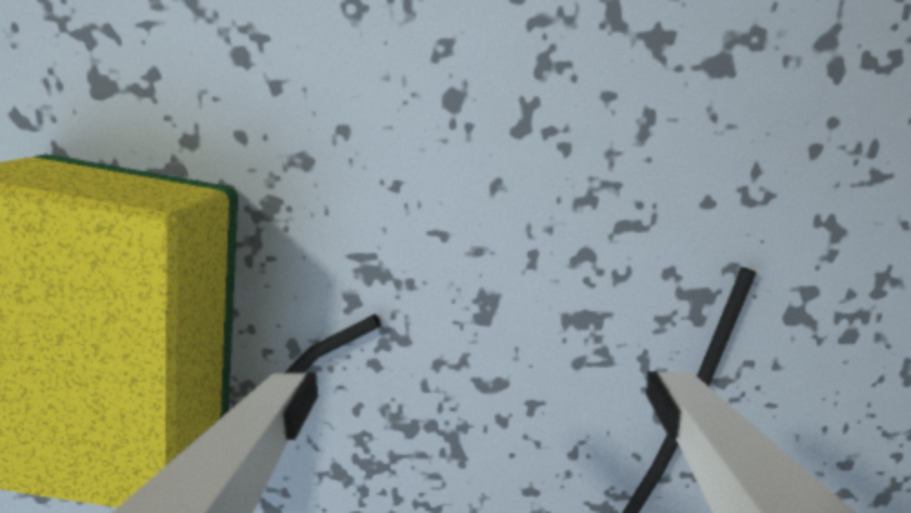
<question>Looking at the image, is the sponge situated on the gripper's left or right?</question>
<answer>left</answer>
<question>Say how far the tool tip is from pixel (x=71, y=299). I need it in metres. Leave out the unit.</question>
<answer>0.12</answer>
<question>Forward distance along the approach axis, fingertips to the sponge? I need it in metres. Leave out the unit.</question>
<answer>0.04</answer>
